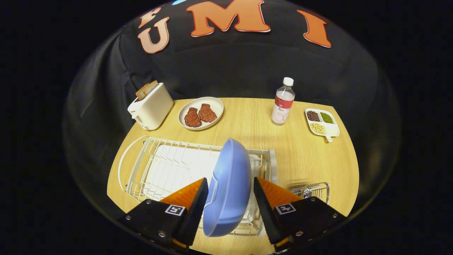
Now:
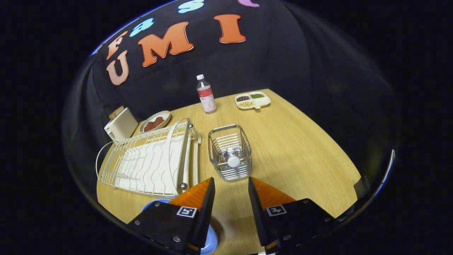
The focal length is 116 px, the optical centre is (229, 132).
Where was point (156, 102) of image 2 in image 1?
[202, 81]
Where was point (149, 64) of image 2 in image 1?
[201, 35]
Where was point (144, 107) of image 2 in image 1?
[184, 84]
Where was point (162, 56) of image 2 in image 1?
[223, 28]
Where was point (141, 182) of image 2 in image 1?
hidden
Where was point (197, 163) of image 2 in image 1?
hidden
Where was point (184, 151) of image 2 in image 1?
hidden
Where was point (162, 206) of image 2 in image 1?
on the gripper
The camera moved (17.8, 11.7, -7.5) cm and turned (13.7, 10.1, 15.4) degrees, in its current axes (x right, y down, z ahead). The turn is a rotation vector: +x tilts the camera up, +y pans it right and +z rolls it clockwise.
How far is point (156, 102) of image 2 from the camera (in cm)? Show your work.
Same point in image 1: (202, 81)
Lens distortion: too large to triangulate
Estimated depth ≈ 61.9 cm
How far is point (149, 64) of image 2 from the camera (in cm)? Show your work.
Same point in image 1: (201, 35)
Lens distortion: too large to triangulate
Estimated depth ≈ 43.3 cm
